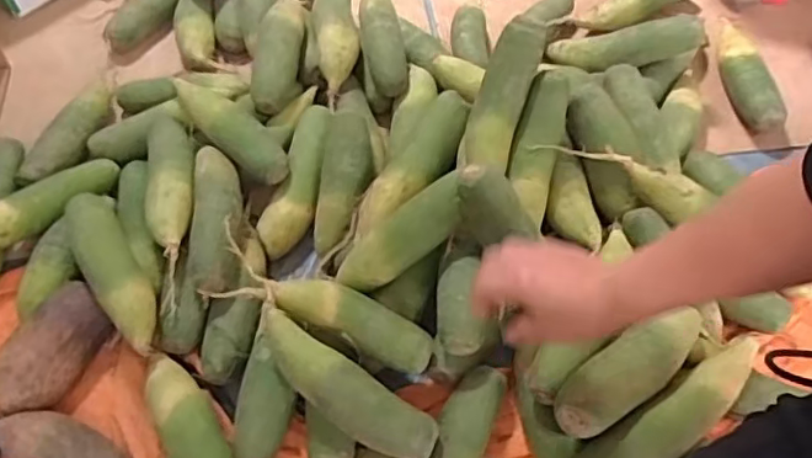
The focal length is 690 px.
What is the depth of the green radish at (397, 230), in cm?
71.9
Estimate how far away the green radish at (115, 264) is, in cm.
75.2
